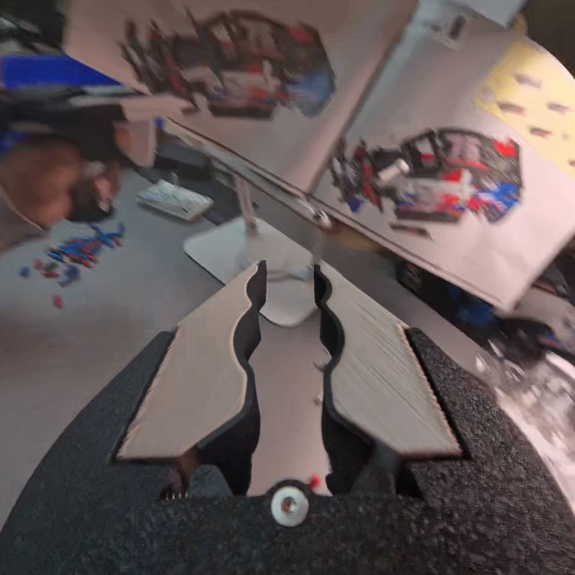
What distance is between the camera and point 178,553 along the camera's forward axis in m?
0.04

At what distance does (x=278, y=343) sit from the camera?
412mm

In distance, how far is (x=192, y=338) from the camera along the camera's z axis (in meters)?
0.09

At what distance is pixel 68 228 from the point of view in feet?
1.59

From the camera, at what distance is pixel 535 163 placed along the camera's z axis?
295 millimetres

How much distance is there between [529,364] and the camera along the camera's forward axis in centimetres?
43.4

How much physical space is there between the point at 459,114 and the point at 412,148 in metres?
0.04

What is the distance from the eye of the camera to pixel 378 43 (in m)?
0.29

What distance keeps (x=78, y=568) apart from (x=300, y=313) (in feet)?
1.35

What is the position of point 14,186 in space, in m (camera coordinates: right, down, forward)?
(-0.238, -0.087, 0.291)

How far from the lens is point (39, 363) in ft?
1.09

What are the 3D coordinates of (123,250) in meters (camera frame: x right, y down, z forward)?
(-0.235, -0.052, 0.476)

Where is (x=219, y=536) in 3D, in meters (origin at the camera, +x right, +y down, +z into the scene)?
(-0.010, 0.037, 0.047)

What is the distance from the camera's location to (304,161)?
0.33m

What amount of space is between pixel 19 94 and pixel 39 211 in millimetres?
96
